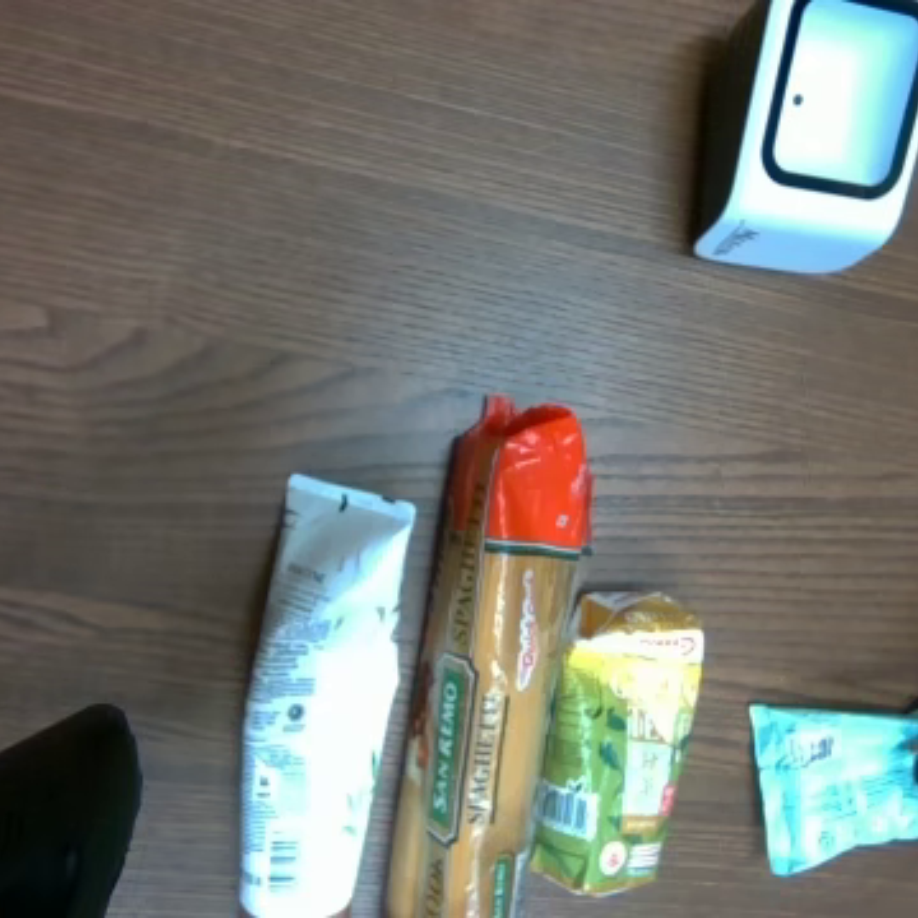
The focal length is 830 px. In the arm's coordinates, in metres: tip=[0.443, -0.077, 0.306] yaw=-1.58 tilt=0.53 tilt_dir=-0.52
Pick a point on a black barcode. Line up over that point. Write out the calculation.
Black barcode: at (564, 804)
Going straight down, the gripper lands at: (385, 543)
Error right in the image ≈ 0.081 m
Error up in the image ≈ -0.120 m
Image right, in the arm's axes = (cos(yaw), sin(yaw)) = (cos(-1.58), sin(-1.58)) = (-0.009, -1.000)
Image up, in the arm's axes = (-sin(yaw), cos(yaw)) = (1.000, -0.009)
Move = error right × image right + error up × image up = 0.081 × (-0.009, -1.000) + (-0.120) × (1.000, -0.009) = (-0.121, -0.080) m
New position = tip + move = (0.443, -0.077) + (-0.121, -0.080) = (0.322, -0.157) m
Length of the move = √((-0.121)² + (-0.080)²) = 0.145 m
Lined up before moving (within 0.02 m)? 0.145 ≥ 0.02, so no
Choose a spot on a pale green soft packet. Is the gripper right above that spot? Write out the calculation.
Pale green soft packet: at (847, 801)
Going straight down, the gripper lands at: (385, 543)
Error right in the image ≈ 0.245 m
Error up in the image ≈ -0.145 m
Image right, in the arm's axes = (cos(yaw), sin(yaw)) = (cos(-1.58), sin(-1.58)) = (-0.009, -1.000)
Image up, in the arm's axes = (-sin(yaw), cos(yaw)) = (1.000, -0.009)
Move = error right × image right + error up × image up = 0.245 × (-0.009, -1.000) + (-0.145) × (1.000, -0.009) = (-0.147, -0.244) m
New position = tip + move = (0.443, -0.077) + (-0.147, -0.244) = (0.296, -0.321) m
Length of the move = √((-0.147)² + (-0.244)²) = 0.285 m
Lined up (within 0.02 m)? 0.285 ≥ 0.02, so no
